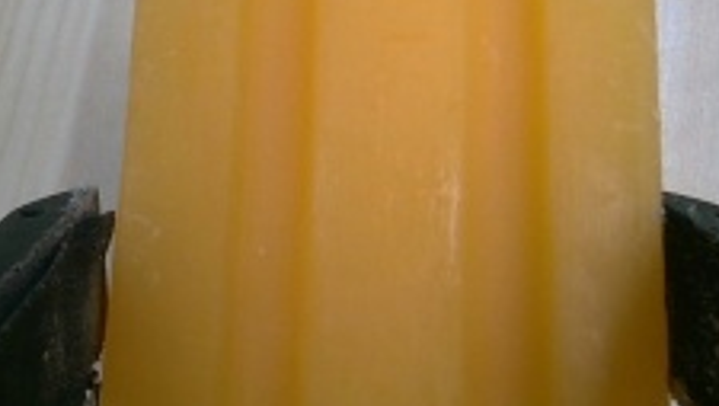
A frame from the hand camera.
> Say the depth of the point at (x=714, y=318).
Approx. 0.082 meters.
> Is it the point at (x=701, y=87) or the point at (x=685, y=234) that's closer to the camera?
The point at (x=685, y=234).
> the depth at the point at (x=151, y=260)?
Approx. 0.078 meters.
